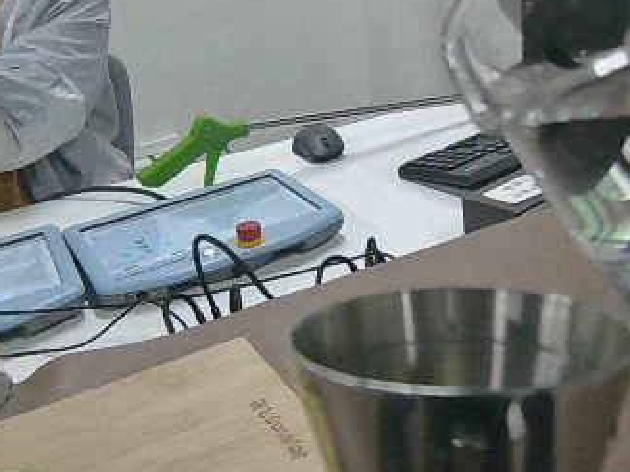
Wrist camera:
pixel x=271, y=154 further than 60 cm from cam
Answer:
Yes.
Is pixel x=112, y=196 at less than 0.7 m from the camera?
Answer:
No.
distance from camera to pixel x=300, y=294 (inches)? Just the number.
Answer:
29.2
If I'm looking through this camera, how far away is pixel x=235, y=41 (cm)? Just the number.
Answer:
272.7
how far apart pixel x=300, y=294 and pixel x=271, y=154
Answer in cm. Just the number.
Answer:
70.1
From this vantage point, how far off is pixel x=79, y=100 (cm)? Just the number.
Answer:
131.7
